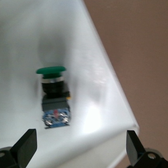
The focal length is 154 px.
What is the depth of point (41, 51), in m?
0.23
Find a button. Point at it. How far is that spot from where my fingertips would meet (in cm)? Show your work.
Where the fingertips would meet: at (83, 133), depth ≈ 16.4 cm
Button: at (53, 97), depth ≈ 20.1 cm
Ahead = object depth - fingertip depth = 20.1 - 16.4 = 3.7 cm
Right of the fingertips ≈ -4.1 cm
Down from the fingertips ≈ -3.4 cm
Distance = √(ahead² + right² + down²) = √(3.7² + (-4.1)² + (-3.4)²) = 6.5 cm
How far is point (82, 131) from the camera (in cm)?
25.4
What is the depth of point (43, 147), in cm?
24.1
